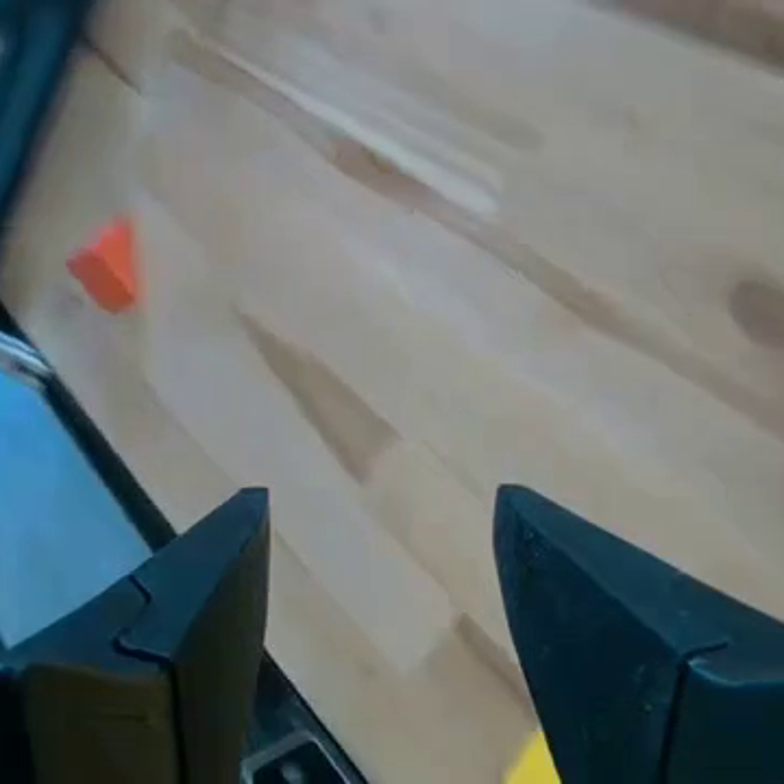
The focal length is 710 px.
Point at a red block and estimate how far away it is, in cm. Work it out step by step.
Pixel: (103, 264)
Edges: (89, 296), (137, 248)
Span in pixels = √((137 - 89)² + (296 - 248)²) = 68 px
Actual span ≈ 4.1 cm
Depth = focal length · actual span / span in pixels = 710 · 4.1 / 68 = 42.8 cm
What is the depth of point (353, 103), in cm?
33.4
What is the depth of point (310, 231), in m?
0.346
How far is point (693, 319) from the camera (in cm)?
24.1
